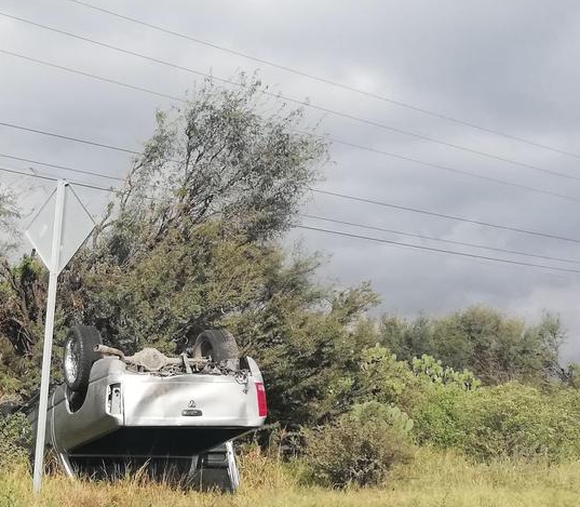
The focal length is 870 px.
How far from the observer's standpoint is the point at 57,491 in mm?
8270

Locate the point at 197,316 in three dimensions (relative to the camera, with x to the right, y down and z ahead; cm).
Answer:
(-146, 99, 1364)

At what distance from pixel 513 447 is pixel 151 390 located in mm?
10032

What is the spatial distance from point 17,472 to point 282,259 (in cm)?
1005

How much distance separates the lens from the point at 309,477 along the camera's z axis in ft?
40.0

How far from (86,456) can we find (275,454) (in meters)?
4.70

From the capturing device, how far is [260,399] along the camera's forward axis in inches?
356

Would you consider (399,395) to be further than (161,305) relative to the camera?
Yes

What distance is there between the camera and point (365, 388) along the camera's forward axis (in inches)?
615

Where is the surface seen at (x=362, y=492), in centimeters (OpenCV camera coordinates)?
(94, 310, 1125)

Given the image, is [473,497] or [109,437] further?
[473,497]

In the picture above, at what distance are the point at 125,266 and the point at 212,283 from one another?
2.36 meters

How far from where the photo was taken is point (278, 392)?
565 inches

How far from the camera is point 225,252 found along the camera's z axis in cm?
1466

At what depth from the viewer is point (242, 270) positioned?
47.8ft

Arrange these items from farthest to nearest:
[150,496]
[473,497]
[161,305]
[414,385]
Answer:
1. [414,385]
2. [161,305]
3. [473,497]
4. [150,496]

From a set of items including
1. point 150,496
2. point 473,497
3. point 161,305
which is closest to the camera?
point 150,496

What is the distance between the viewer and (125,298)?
13.8 m

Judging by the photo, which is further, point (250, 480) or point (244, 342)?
point (244, 342)

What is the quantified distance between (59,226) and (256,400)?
2.68 metres

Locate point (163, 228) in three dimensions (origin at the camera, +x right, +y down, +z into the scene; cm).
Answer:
(-248, -49, 1699)

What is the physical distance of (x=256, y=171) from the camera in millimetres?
19903

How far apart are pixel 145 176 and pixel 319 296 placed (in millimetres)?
4381
